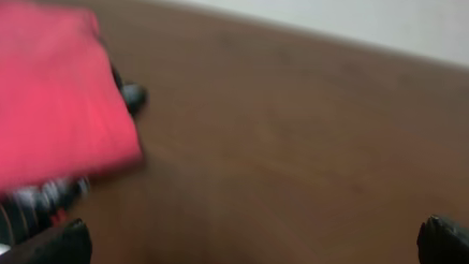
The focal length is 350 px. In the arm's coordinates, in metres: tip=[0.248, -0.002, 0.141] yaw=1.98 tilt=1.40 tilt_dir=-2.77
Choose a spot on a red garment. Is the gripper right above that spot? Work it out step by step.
Red garment: at (20, 120)
Where the gripper would land: below the image
Error right in the image: about -0.134 m
Error up in the image: about 0.117 m
Image right, in the arm's axes = (cos(yaw), sin(yaw)) = (cos(1.98), sin(1.98)) = (-0.398, 0.917)
Image up, in the arm's axes = (-sin(yaw), cos(yaw)) = (-0.917, -0.398)
Move = error right * image right + error up * image up = -0.134 * (-0.398, 0.917) + 0.117 * (-0.917, -0.398) = (-0.054, -0.169) m
Target = tip + move = (0.248, -0.002) + (-0.054, -0.169) = (0.194, -0.171) m
Length of the move = sqrt((-0.054)^2 + (-0.169)^2) = 0.177 m
Lined up (within 0.02 m)? 0.177 >= 0.02, so no
